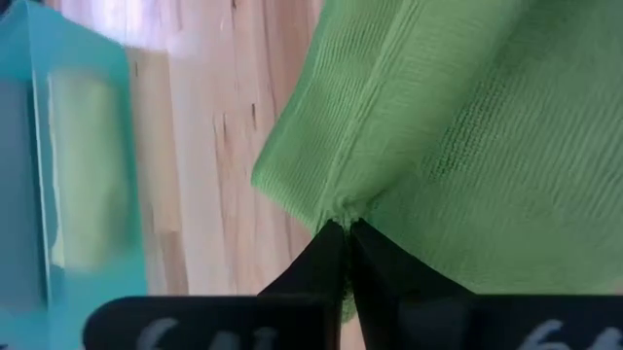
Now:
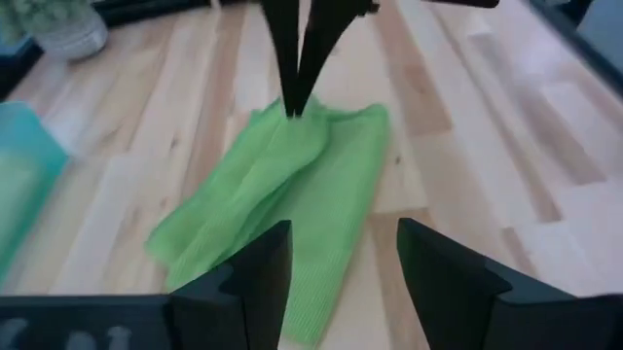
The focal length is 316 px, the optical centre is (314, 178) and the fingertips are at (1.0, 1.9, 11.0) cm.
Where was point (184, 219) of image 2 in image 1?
[294, 135]
